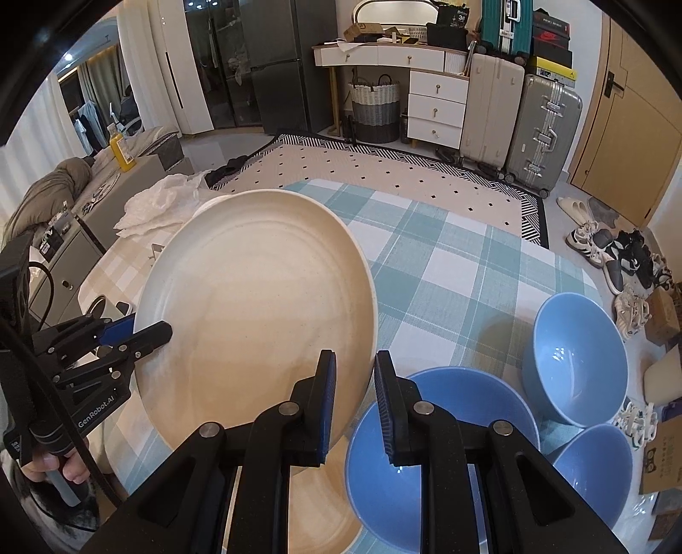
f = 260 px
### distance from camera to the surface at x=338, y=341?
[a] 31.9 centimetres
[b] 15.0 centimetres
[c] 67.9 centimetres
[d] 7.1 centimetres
[b]

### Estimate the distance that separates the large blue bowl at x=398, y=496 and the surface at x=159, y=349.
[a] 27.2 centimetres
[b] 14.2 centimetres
[a]

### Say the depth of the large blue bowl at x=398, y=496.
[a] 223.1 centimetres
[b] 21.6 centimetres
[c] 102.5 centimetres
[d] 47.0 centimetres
[b]

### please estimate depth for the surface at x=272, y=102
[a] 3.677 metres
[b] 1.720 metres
[b]

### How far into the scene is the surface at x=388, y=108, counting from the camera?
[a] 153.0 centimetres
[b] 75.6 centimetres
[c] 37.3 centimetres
[a]

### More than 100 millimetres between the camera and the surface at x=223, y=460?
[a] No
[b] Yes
[a]

